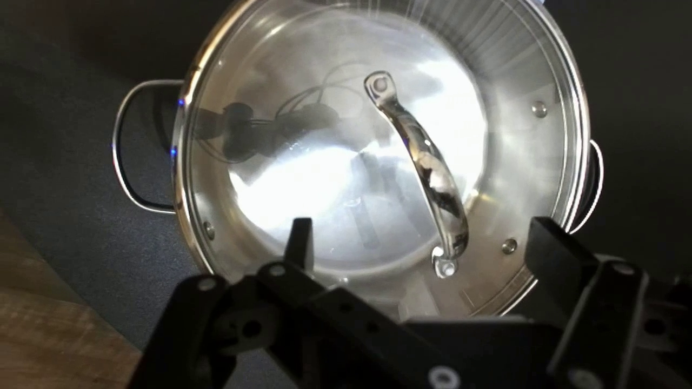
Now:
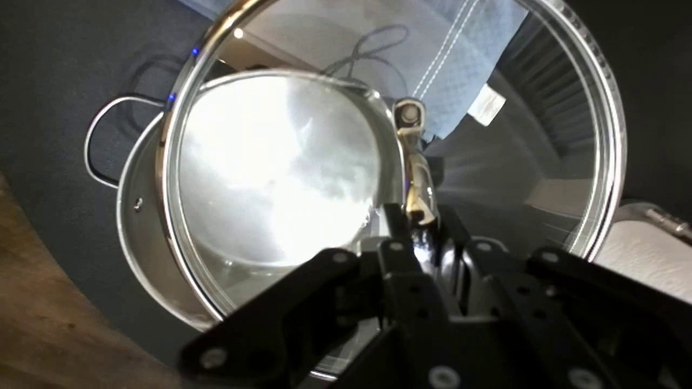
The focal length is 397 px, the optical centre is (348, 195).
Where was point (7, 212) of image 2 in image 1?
[102, 342]
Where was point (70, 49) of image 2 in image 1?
[70, 86]
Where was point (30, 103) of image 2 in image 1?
[50, 167]
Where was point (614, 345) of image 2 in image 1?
on the gripper
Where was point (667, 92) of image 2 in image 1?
out of view
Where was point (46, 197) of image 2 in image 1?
[104, 275]
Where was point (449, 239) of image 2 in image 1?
on the gripper
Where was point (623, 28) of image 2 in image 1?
out of view
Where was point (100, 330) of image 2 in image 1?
out of view
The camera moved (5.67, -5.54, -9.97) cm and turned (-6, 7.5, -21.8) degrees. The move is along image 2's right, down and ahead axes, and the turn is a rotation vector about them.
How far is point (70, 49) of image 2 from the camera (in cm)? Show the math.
Match in image 1: (70, 86)
Lens distortion: small
Corrected for the turn = (70, 86) rotated by (6, -7.5, 21.8) degrees = (49, -97)
Shift in y = -97 - 49 = -146 px
Pixels from centre = -97 - 195 = -292 px
Depth = (focal length · move down - pixels from centre · move ahead) / shift = (397 · (-5.54) - (-292) · (-9.97)) / (-146) = (-2199.38 - 2911.24) / (-146) = -5110.62 / (-146) = 35.0 cm
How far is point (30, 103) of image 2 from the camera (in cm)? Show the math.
Match in image 1: (50, 167)
Lens distortion: small
Corrected for the turn = (50, 167) rotated by (6, -7.5, 21.8) degrees = (-4, -16)
Shift in y = -16 - 103 = -119 px
Pixels from centre = -16 - 195 = -211 px
Depth = (focal length · move down - pixels from centre · move ahead) / shift = (397 · (-5.54) - (-211) · (-9.97)) / (-119) = (-2199.38 - 2103.67) / (-119) = -4303.05 / (-119) = 36.2 cm
